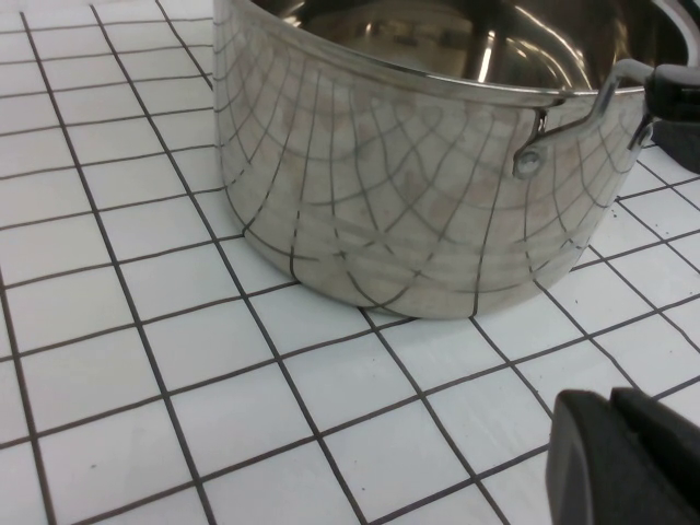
The spot at x=603, y=349 is farther from the camera than the steel pot @ x=405, y=185 by 0.064m.
The spot at x=43, y=96 is farther from the camera than the spot at x=463, y=89 by 0.168m.
The spot at x=196, y=49 is farther from the camera than the spot at x=225, y=481 by 0.215m.
The z-distance from the camera to the spot at x=431, y=225 is 0.261m.
